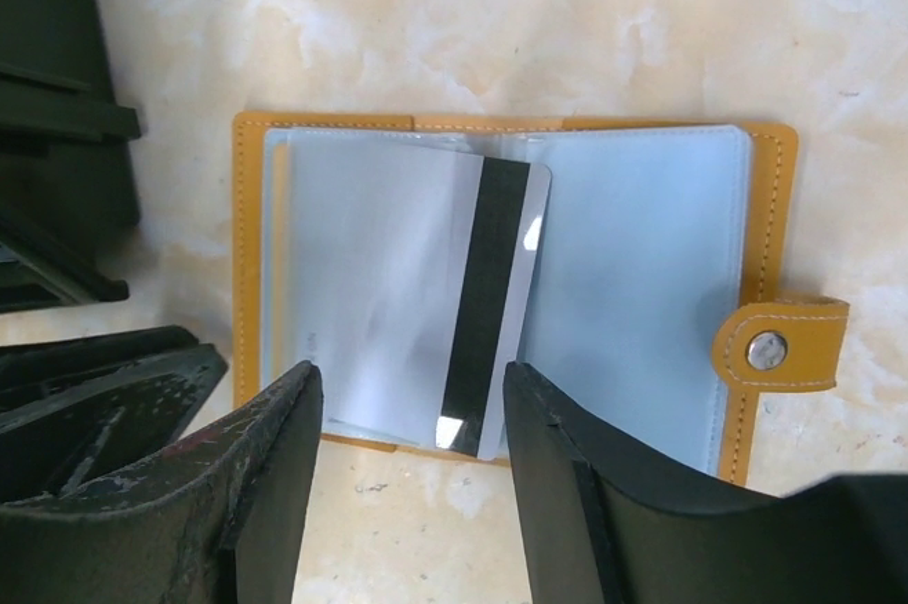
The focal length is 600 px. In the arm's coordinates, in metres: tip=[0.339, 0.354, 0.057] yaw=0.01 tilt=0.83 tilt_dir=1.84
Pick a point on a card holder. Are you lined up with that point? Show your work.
Card holder: at (814, 334)
Spot straight below the gripper: (447, 350)
Offset right in the image ≈ 0.094 m
Offset up in the image ≈ 0.012 m
Image right, in the arm's axes = (cos(yaw), sin(yaw)) = (cos(0.01), sin(0.01)) = (1.000, 0.010)
Image up, in the arm's axes = (-sin(yaw), cos(yaw)) = (-0.010, 1.000)
Move = offset right × image right + offset up × image up = 0.094 × (1.000, 0.010) + 0.012 × (-0.010, 1.000) = (0.094, 0.013) m
New position = tip + move = (0.339, 0.354) + (0.094, 0.013) = (0.433, 0.367) m
Distance to move = √(0.094² + 0.013²) = 0.095 m
Lined up (within 0.02 m)? 0.095 ≥ 0.02, so no
